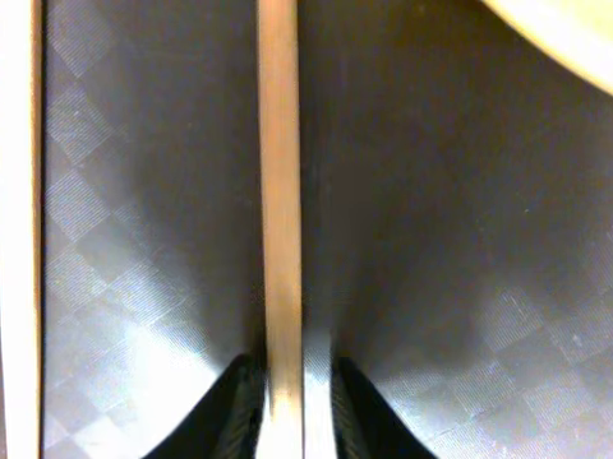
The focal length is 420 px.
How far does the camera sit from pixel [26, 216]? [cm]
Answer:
8.8
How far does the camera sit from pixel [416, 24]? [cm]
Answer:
7.8
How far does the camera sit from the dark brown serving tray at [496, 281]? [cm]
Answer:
9.1
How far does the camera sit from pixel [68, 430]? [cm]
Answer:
10.6
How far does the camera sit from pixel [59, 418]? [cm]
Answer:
10.5
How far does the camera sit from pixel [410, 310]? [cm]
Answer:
9.4
